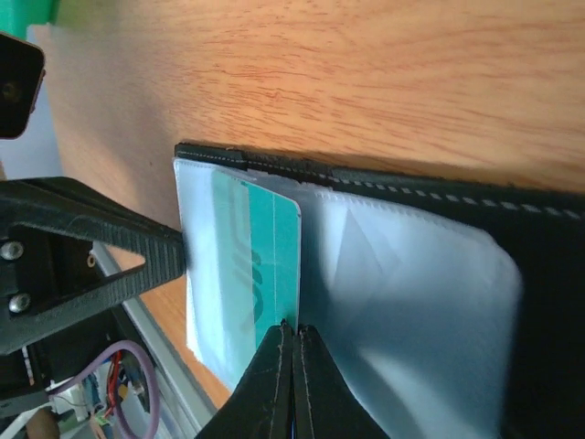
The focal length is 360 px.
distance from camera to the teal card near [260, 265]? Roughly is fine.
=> 106 mm
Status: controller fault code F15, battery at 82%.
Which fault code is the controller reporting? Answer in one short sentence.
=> The controller is reporting fault code F15.
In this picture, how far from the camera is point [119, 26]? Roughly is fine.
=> 190 mm
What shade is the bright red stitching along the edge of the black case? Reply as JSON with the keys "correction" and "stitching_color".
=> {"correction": "The stitching is not bright red.", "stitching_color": "whitish"}
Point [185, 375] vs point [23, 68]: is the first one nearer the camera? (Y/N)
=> N
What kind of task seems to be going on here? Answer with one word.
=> Organizing
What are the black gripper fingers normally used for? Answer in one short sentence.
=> They are used to grasp and hold objects.
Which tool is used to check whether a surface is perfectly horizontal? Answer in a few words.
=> A spirit level.
